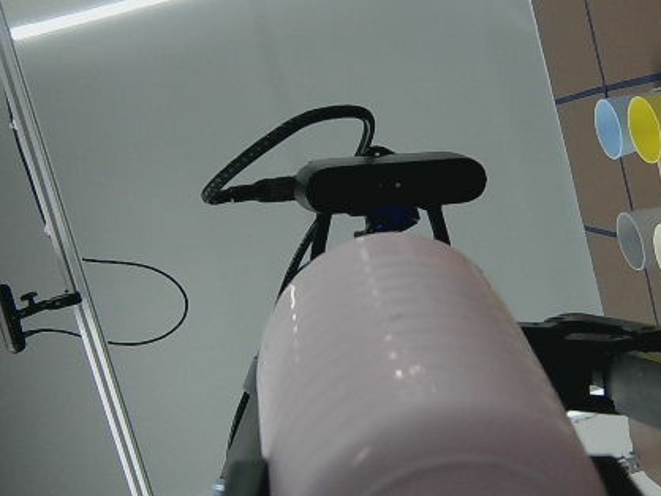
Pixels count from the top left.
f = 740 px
(1) what's the real distance the point at <345, 411> to the point at <256, 59>
A. 141.1 cm B. 234.8 cm
Solution: B
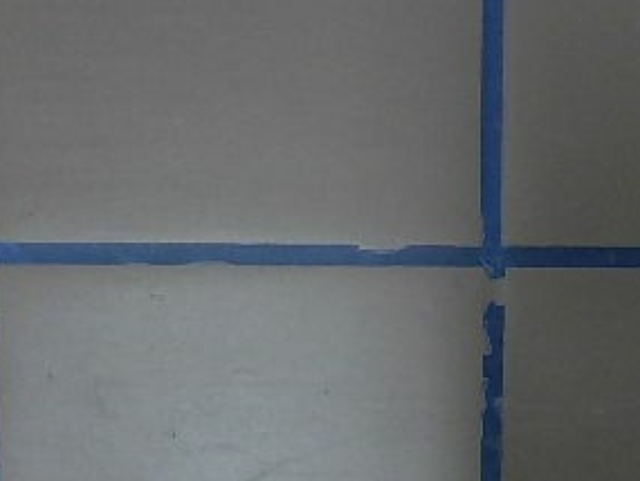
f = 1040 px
(2) what's the real distance the point at <272, 187> to the point at <77, 39>
A. 28.4 cm B. 11.2 cm C. 17.8 cm
Solution: B
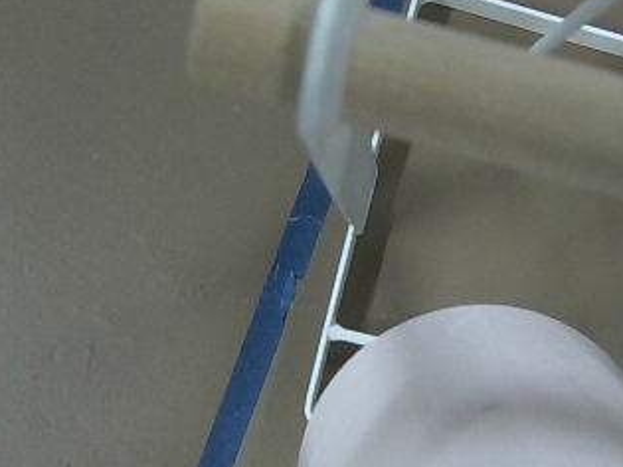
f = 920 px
(3) what's the real distance the point at <590, 252> to the point at <56, 361>
A. 5.4 cm B. 3.2 cm C. 16.0 cm D. 9.3 cm
Solution: C
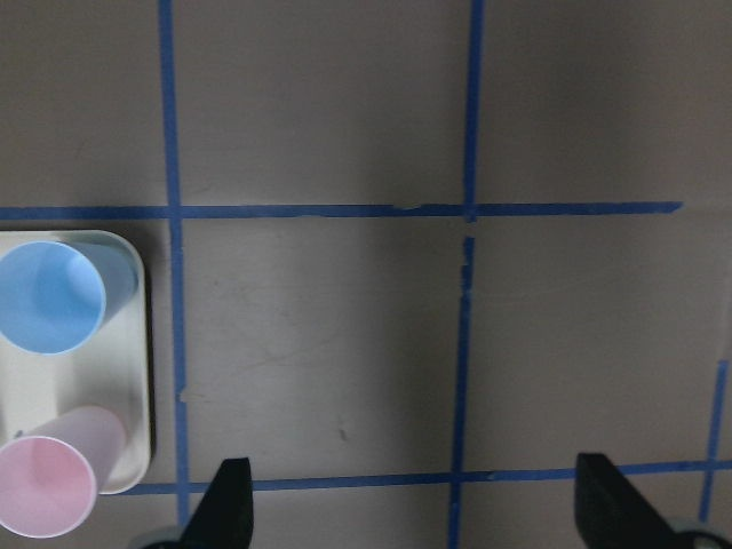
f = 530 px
(4) what's the real distance the point at <490, 357> to the point at <124, 486>
A. 68.7 cm B. 141.3 cm C. 33.4 cm
Solution: C
